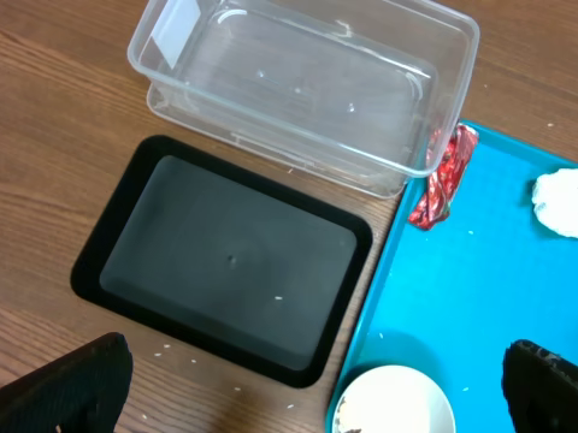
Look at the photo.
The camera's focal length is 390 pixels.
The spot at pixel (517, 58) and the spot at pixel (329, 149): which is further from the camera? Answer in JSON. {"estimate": "spot at pixel (517, 58)"}
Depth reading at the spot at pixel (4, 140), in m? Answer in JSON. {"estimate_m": 0.464}
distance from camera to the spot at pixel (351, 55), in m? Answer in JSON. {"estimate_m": 0.483}
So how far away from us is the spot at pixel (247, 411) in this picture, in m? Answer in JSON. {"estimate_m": 0.407}
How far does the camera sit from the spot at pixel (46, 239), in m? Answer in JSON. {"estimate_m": 0.441}
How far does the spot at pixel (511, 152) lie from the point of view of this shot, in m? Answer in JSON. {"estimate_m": 0.459}
